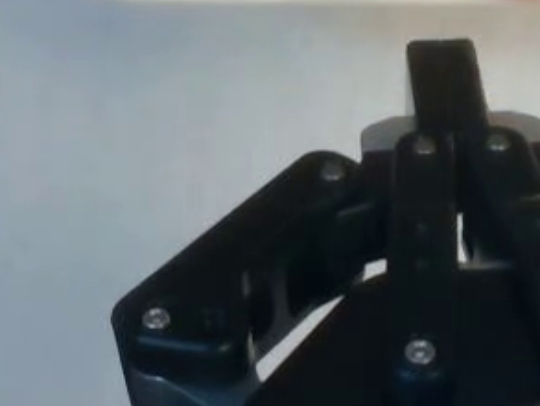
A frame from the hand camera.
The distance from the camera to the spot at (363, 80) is 17 in.
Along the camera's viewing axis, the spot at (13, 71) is 18 in out.
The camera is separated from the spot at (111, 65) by 18 in.
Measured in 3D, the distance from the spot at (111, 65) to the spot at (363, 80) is 4 in.
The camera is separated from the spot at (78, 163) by 18 in.
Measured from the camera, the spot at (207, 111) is 18 in away.
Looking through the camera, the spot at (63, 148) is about 18 in away.
